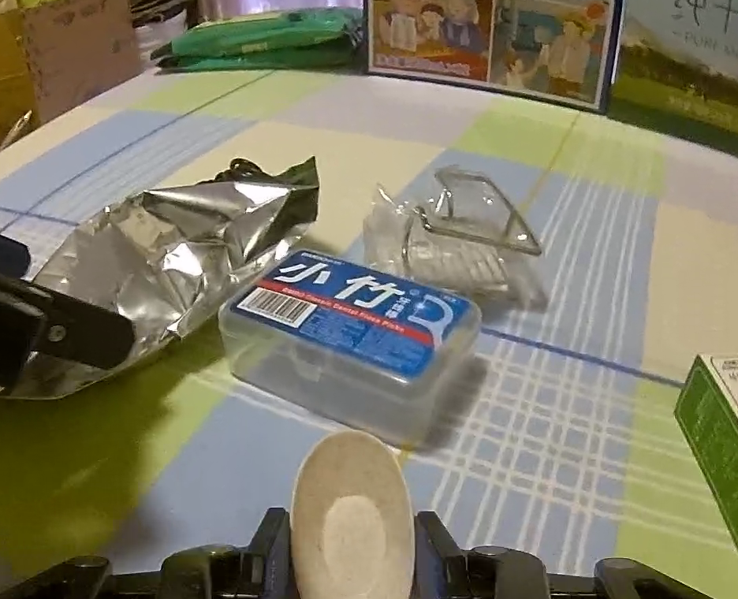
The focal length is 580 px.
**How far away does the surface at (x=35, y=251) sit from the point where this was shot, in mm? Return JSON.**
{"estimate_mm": 295}

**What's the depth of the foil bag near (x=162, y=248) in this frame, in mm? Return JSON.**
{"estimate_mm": 228}

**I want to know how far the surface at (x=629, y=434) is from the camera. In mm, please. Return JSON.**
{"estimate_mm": 193}

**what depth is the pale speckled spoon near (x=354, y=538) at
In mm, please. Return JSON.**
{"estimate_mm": 132}

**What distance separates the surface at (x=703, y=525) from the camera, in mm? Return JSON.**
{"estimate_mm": 161}

